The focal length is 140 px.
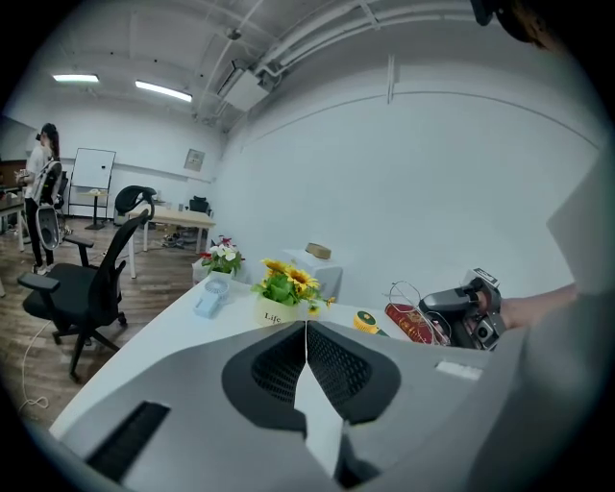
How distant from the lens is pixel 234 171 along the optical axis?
2.557m

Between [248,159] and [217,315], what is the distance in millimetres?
2659

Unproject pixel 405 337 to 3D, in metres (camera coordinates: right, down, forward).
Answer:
(0.367, 0.331, 0.438)

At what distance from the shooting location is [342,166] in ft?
3.296

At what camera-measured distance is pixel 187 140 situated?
278.0cm

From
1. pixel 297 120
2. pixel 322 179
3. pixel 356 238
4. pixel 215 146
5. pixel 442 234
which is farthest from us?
pixel 215 146

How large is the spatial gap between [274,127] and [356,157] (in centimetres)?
159.9

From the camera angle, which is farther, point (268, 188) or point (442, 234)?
point (268, 188)

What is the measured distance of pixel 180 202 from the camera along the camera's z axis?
10.819 feet

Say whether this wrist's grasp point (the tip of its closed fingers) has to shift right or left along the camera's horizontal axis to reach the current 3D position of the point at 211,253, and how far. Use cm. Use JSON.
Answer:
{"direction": "left", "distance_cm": 31.2}

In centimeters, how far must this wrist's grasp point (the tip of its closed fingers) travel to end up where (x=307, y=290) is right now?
25.7

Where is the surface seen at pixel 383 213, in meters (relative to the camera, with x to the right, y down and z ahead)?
(0.464, -0.218, 0.810)

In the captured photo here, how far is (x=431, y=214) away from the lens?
0.631m

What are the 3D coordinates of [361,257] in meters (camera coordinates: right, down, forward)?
(0.348, 0.047, 0.895)

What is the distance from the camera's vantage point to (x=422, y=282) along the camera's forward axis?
65.4 centimetres

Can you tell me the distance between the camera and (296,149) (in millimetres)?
1363

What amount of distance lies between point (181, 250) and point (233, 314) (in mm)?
2951

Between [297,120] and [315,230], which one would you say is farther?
[297,120]

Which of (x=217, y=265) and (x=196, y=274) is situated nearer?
(x=217, y=265)

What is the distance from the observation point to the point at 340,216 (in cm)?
100.8

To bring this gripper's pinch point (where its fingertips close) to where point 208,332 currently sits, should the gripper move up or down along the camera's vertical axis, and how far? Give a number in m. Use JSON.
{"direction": "down", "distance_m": 0.136}

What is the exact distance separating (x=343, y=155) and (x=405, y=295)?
3.501 ft

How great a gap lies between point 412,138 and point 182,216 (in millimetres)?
2382

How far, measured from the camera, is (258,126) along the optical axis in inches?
81.91

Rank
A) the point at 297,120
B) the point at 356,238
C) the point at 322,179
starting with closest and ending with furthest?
the point at 356,238, the point at 322,179, the point at 297,120

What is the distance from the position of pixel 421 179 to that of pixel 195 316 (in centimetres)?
115.0

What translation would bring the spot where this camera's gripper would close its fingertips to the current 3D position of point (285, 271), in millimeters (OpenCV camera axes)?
(-62, 2, 256)
